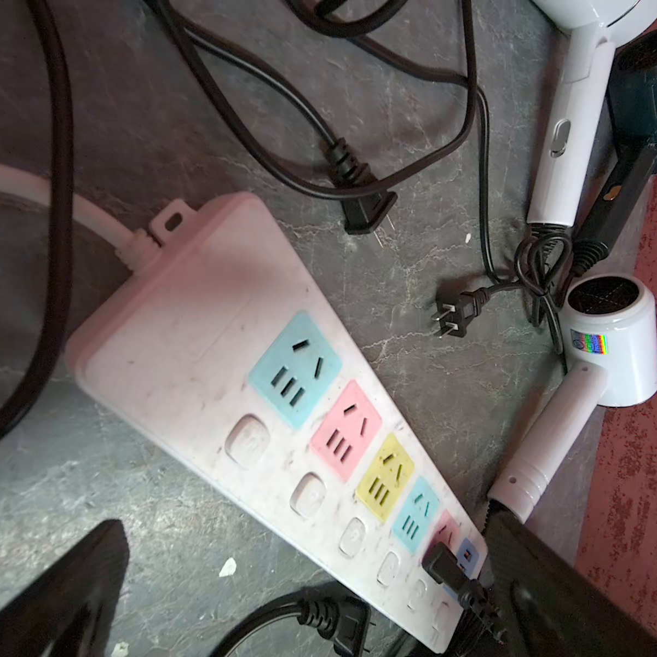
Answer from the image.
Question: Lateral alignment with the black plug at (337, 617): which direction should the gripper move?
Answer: right

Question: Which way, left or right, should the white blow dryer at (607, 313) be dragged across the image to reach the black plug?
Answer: left

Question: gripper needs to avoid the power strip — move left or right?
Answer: right

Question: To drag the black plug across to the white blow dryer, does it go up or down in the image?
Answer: up

